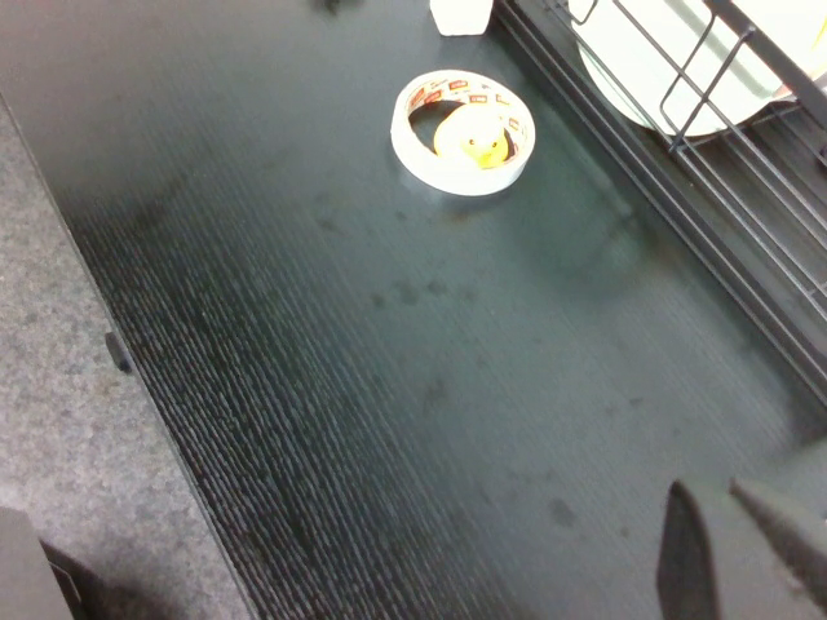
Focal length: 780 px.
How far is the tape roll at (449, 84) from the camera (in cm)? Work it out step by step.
Physical size: about 9.1 cm
Opposite edges: (397, 100), (524, 164)
Size in the image = sqrt((524 - 397)^2 + (164 - 100)^2) = 142 px
Depth = focal length * physical size / size in the image = 780 * 9.1 / 142 = 50.0 cm
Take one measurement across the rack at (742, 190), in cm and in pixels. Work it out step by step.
Physical size: about 12.4 cm
Opposite edges: (656, 208), (808, 77)
Size in the image = sqrt((808 - 656)^2 + (208 - 77)^2) = 201 px
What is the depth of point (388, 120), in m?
0.52
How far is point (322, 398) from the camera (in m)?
0.41
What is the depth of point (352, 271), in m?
0.46
